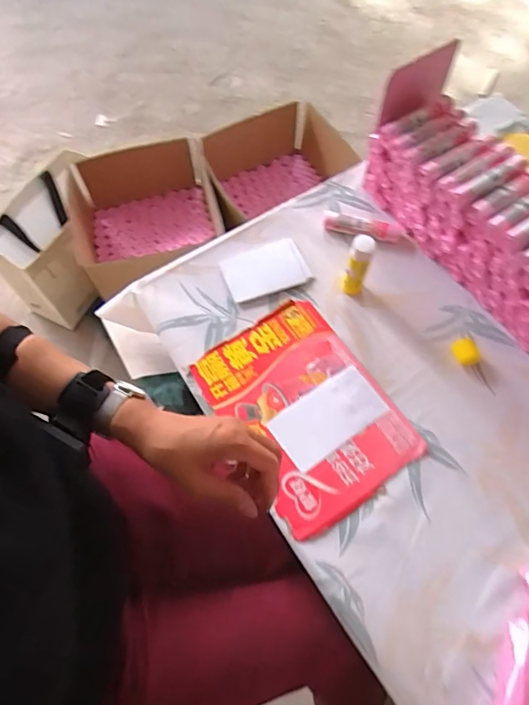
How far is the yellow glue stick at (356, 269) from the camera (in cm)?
68.2
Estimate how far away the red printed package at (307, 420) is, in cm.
65.4
